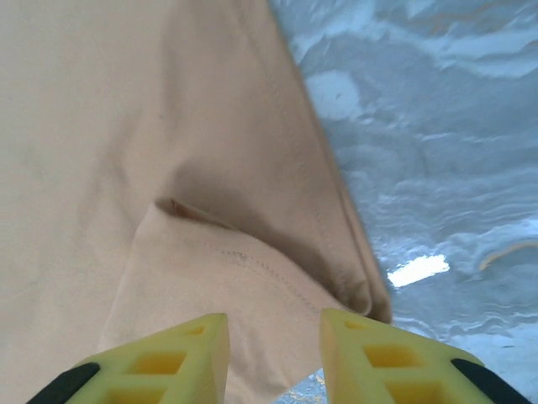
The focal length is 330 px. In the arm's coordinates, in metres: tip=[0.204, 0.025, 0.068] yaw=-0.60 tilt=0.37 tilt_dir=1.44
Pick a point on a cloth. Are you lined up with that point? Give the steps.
Cloth: at (176, 193)
Where the gripper would land: (294, 268)
Gap right in the picture ~ -0.055 m
Gap up in the picture ~ 0.034 m
Picture right, in the arm's axes = (cos(yaw), sin(yaw)) = (cos(-0.60), sin(-0.60)) = (0.825, -0.565)
Picture up, in the arm's axes = (-sin(yaw), cos(yaw)) = (0.565, 0.825)
Move = gap right * picture right + gap up * picture up = -0.055 * (0.825, -0.565) + 0.034 * (0.565, 0.825) = (-0.026, 0.059) m
New position = tip + move = (0.204, 0.025) + (-0.026, 0.059) = (0.178, 0.084) m
Length of the move = sqrt((-0.026)**2 + 0.059**2) = 0.064 m
Lined up (within 0.02 m)? 0.064 >= 0.02, so no
